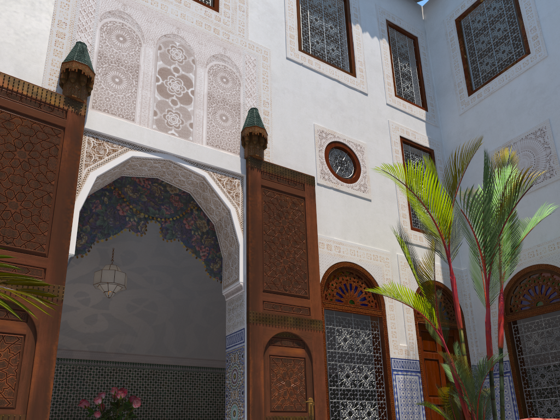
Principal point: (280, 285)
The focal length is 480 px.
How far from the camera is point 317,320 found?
329 centimetres

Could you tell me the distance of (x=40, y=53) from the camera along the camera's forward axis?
283cm

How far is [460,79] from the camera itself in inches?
189

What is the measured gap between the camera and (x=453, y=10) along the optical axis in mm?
5027

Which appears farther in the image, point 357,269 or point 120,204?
point 357,269

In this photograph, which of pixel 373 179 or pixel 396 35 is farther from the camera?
pixel 396 35

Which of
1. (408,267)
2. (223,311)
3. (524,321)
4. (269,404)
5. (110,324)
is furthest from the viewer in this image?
(524,321)

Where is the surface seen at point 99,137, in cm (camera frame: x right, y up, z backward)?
(-109, 89, -288)

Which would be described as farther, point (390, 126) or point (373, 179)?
point (390, 126)

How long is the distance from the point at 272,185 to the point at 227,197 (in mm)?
362

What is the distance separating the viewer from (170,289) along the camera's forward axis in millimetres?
5342

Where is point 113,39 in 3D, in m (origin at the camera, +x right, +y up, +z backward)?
(-1.09, 1.61, -3.12)

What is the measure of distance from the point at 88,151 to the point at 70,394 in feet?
8.62

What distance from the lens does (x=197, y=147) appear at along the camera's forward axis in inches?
127

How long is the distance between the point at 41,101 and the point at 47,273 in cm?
100

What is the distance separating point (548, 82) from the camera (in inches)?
157

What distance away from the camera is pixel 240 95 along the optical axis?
3.58 metres

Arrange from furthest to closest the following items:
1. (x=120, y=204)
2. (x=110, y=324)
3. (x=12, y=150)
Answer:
(x=110, y=324) → (x=120, y=204) → (x=12, y=150)

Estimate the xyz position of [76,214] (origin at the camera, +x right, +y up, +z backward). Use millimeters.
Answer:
(-1137, 400, -2675)

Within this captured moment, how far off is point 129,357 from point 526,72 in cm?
457

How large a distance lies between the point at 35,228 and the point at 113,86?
1.13 meters

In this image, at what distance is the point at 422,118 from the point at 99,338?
392 cm

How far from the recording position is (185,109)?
129 inches
